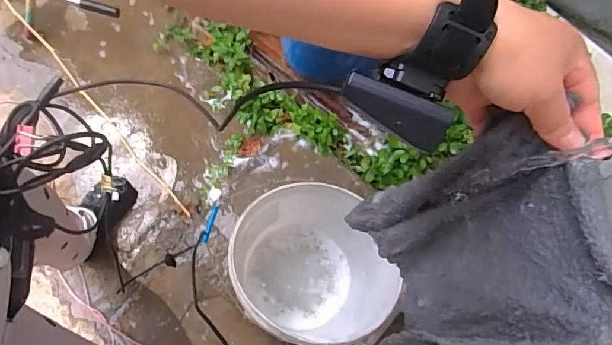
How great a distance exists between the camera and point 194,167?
4.221ft

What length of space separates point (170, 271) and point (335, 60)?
0.703 meters

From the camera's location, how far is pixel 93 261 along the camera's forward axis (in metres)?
1.141

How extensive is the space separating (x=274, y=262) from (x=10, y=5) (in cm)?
112.0

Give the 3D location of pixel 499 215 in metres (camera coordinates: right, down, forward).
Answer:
(0.158, 0.036, 0.398)

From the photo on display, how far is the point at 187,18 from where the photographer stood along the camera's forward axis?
135.6 cm

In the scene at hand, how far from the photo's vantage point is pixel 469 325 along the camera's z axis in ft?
1.373

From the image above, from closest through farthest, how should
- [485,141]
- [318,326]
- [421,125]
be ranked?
[421,125]
[485,141]
[318,326]

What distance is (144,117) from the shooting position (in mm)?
1304

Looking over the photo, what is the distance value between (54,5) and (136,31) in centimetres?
27.3

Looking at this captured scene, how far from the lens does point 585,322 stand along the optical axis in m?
0.295

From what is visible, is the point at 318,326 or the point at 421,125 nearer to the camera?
the point at 421,125

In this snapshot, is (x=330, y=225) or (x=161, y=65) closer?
(x=330, y=225)

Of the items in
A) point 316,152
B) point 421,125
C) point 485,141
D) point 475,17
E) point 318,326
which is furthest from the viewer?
point 316,152

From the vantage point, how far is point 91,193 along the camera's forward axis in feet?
3.810

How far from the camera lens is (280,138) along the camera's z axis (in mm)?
1254

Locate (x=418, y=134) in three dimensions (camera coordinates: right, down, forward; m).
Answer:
(0.070, -0.023, 0.301)

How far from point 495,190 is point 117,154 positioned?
1.107 m

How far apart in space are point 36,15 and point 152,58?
0.382m

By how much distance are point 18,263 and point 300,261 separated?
2.693 feet

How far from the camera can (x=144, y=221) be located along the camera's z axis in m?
1.205

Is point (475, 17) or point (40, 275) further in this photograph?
point (40, 275)

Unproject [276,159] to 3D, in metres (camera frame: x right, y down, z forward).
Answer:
(-0.082, -0.034, 1.234)
